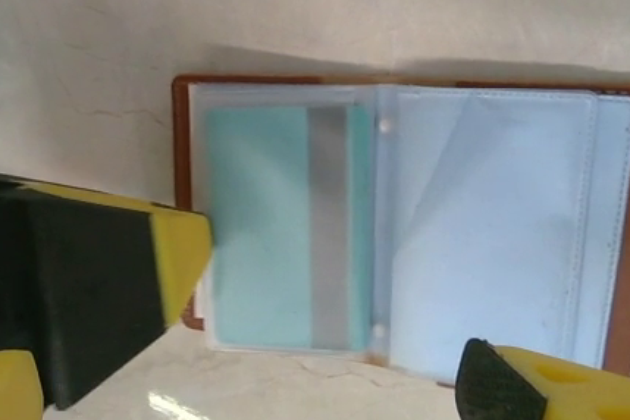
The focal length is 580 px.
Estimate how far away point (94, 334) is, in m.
0.15
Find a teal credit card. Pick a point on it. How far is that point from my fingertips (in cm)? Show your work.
Where the fingertips would meet: pixel (252, 378), depth ≈ 9.3 cm
Teal credit card: pixel (290, 169), depth ≈ 19.8 cm
Ahead = object depth - fingertip depth = 19.8 - 9.3 = 10.5 cm
Right of the fingertips ≈ 1.5 cm
Down from the fingertips ≈ -3.2 cm
Total distance = √(ahead² + right² + down²) = √(10.5² + 1.5² + (-3.2)²) = 11.1 cm
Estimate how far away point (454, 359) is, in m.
0.19
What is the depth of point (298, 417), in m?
0.23
